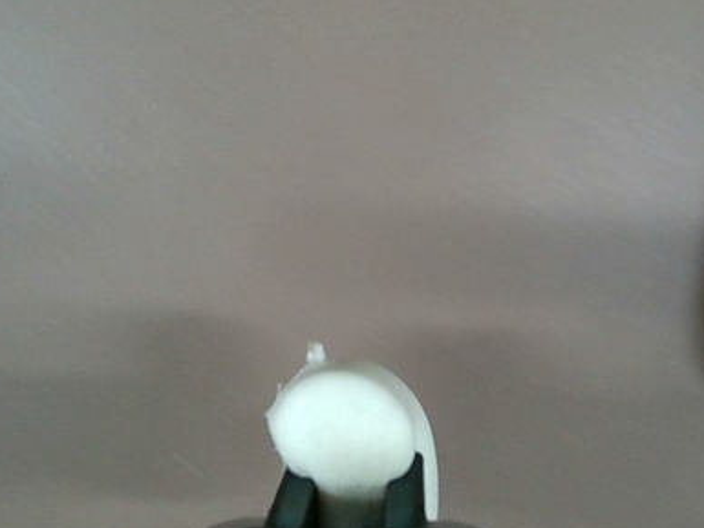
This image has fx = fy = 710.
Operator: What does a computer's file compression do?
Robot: It makes files take up less storage space by encoding their data more efficiently.
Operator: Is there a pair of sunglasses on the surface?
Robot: No, there isn't.
Operator: How far from the camera would you say the point at (344, 430) is?
Robot: 5.7 inches.
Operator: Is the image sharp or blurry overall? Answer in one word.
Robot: Blurry
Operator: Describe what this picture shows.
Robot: A dark two-fingered gripper holds a rounded white object in front of a plain greyish-brown surface with soft shadows.
Operator: Determine whether pixel (580, 474) is located at a distance greater than 6 inches from the camera. Yes or no?
Robot: Yes.
